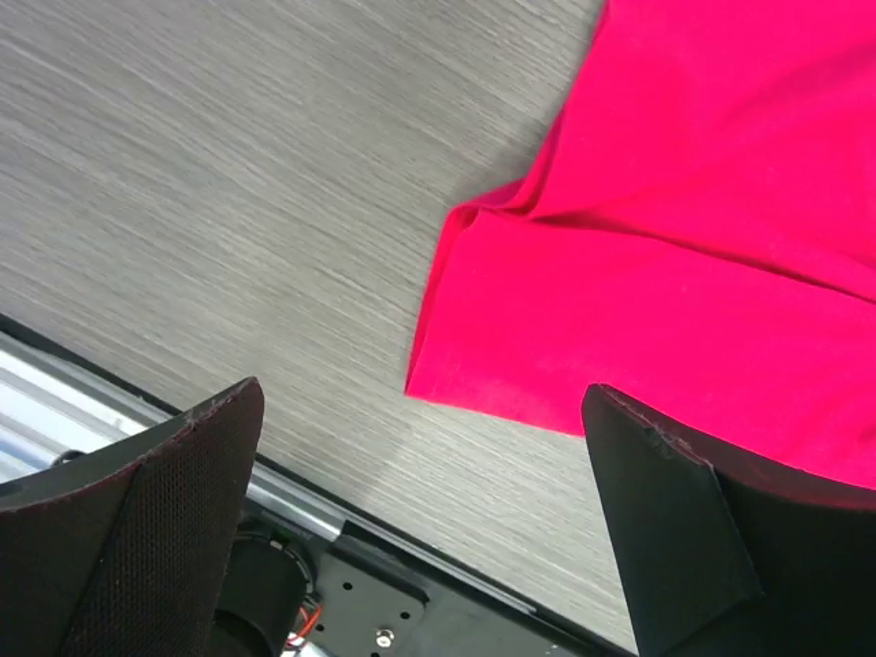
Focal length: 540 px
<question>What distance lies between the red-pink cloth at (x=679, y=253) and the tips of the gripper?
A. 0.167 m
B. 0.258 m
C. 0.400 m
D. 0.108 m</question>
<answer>A</answer>
